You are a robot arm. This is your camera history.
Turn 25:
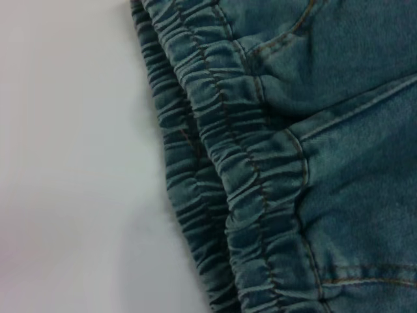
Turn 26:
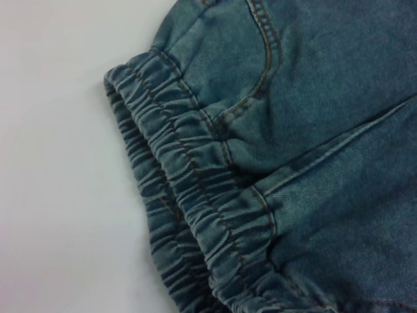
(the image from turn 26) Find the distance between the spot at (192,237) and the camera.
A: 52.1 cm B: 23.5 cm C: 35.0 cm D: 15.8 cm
B
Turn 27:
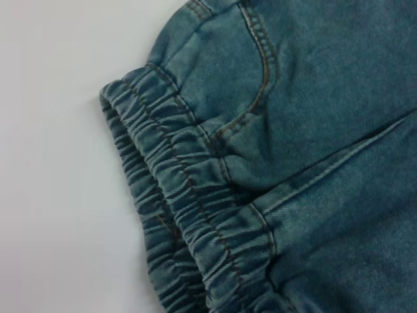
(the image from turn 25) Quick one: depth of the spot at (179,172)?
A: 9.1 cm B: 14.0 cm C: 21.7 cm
C
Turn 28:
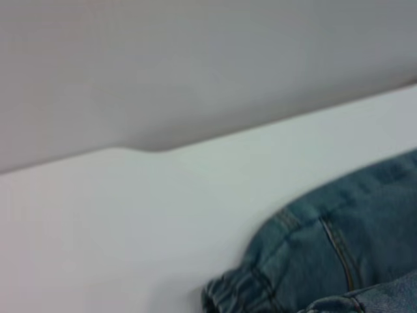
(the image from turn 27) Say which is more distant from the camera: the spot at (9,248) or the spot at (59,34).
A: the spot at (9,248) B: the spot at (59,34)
B
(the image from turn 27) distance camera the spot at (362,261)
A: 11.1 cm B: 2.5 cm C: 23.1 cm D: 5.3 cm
C
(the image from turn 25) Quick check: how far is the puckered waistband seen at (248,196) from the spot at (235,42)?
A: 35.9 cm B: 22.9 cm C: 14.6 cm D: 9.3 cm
D
